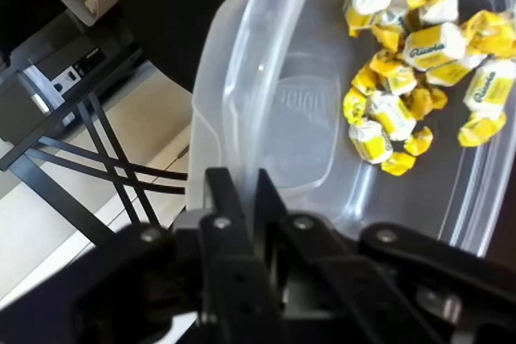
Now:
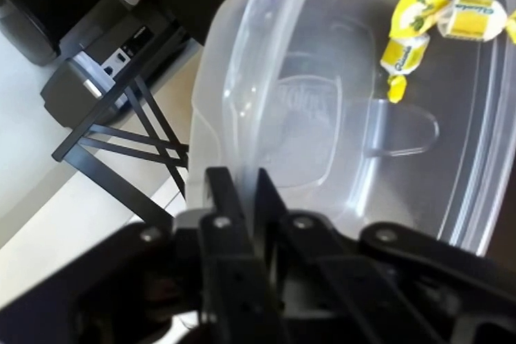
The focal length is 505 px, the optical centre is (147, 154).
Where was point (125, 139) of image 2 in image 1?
[73, 154]
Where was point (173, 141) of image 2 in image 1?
[122, 159]
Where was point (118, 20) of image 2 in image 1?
[70, 40]
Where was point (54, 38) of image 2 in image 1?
[5, 49]
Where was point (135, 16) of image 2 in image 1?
[88, 37]
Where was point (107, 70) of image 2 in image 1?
[57, 87]
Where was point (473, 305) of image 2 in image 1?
on the gripper
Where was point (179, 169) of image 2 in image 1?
[125, 187]
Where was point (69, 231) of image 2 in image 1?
[2, 247]
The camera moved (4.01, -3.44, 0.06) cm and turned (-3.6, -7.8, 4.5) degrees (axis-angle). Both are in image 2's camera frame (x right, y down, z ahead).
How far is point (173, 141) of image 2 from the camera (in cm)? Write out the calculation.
Match in image 1: (122, 159)
Lens distortion: small
Corrected for the turn = (122, 159) rotated by (3.6, 7.8, -4.5) degrees = (190, 126)
Shift in x = 190 - 173 = 17 px
Pixels from centre = 190 - 147 = 43 px
Depth = (focal length * move right - pixels from centre * move ahead) / shift = (505 * 4.01 - 43 * 0.06) / 17 = (2025.05 - 2.58) / 17 = 2022.47 / 17 = 119.0 cm
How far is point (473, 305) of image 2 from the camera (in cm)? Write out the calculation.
Match in image 1: it moves with the camera, so can't triangulate
Depth ~ 10.2 cm
